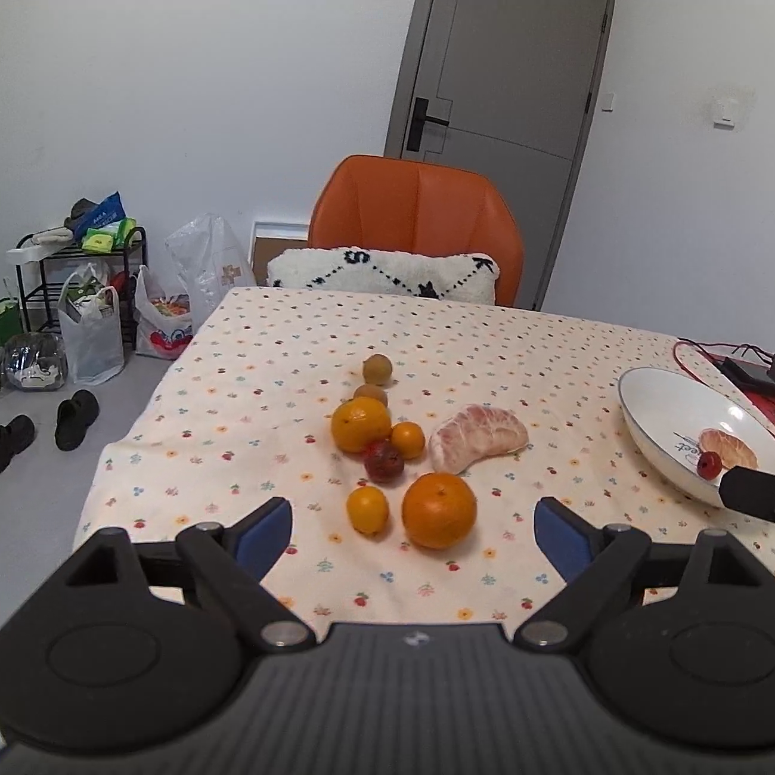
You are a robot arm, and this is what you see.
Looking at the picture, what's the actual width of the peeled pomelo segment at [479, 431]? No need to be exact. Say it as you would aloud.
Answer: Thirty-nine millimetres.
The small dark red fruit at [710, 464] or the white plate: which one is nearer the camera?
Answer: The small dark red fruit.
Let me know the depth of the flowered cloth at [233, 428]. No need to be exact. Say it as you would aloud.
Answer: Two hundred ninety-four millimetres.
